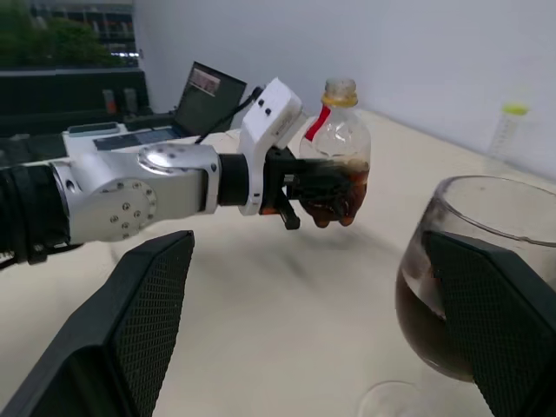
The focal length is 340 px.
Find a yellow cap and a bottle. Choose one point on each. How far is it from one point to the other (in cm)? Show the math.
Yellow cap: at (518, 109), depth: about 52.5 cm
Bottle: at (339, 136), depth: about 31.4 cm
Offset across the image: about 33.6 cm
Depth offset = 52.5 - 31.4 = 21.1 cm
Distance = sqrt(offset across the image^2 + depth offset^2) = sqrt(33.6^2 + 21.1^2) = 39.7 cm
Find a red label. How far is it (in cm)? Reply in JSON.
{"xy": [325, 112], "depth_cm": 31.3}
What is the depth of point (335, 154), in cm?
32.0
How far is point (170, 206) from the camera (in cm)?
28.3
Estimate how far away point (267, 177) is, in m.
0.315
